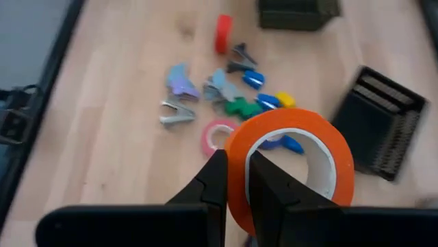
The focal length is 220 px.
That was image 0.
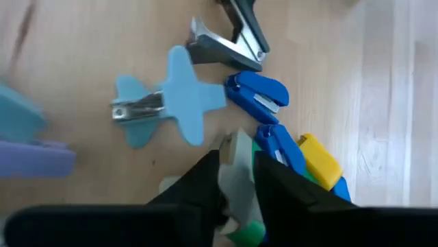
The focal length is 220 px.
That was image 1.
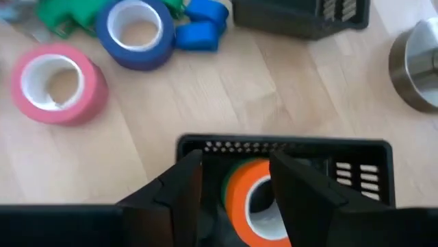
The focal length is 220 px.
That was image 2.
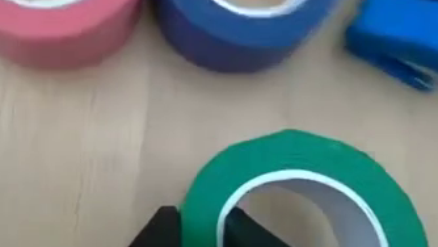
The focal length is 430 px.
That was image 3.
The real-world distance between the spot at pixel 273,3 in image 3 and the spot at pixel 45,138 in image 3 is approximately 9.3 cm.
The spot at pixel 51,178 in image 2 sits 17.8 cm from the camera.
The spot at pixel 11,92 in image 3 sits 13.1 cm from the camera.
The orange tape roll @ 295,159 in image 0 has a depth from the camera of 35.5 cm.
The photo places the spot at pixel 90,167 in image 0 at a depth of 33.6 cm.
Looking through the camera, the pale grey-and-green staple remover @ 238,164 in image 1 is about 10.8 cm away.
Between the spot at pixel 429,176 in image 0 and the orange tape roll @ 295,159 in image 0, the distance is 22.1 cm.
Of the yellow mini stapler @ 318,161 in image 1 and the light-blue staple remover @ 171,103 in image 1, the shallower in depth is the light-blue staple remover.
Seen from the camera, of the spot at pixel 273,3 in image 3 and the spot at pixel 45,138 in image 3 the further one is the spot at pixel 273,3 in image 3.
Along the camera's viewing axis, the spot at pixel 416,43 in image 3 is 14.4 cm out.
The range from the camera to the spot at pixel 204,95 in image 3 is 14.6 cm.
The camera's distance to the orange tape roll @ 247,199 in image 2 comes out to 14.1 cm.
